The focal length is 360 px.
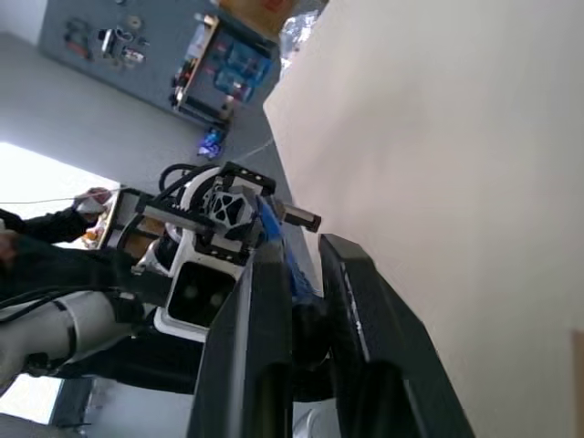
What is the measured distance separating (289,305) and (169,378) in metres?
0.925

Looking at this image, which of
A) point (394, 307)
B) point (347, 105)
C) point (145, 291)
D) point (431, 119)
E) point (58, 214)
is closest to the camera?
point (394, 307)

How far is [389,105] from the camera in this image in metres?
0.335

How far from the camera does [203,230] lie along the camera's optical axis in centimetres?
21.1

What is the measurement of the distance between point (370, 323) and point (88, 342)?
0.342m

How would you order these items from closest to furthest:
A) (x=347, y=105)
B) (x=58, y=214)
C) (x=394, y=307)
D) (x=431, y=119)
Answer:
(x=394, y=307) < (x=431, y=119) < (x=347, y=105) < (x=58, y=214)

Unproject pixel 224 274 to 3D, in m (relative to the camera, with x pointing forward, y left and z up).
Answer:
(0.228, 0.039, -0.036)

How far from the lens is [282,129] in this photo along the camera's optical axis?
0.543m

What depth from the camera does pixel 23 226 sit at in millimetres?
939

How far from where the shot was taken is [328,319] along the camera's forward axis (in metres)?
0.077

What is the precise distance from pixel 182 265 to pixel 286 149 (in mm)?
317

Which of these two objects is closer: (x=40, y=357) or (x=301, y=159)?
(x=40, y=357)

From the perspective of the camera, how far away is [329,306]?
0.254ft

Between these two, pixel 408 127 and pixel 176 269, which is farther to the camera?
pixel 408 127

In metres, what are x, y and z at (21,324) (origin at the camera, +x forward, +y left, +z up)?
(0.296, 0.220, -0.089)

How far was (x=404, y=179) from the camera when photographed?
28.7 cm

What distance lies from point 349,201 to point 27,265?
87.8 cm

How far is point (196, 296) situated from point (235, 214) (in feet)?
0.215

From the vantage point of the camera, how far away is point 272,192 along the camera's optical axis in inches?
8.98

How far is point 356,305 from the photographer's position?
66 millimetres

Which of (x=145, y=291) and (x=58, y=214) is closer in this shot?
(x=145, y=291)

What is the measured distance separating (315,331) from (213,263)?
0.158 metres

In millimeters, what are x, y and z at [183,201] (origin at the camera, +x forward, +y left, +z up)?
(226, 64, 10)
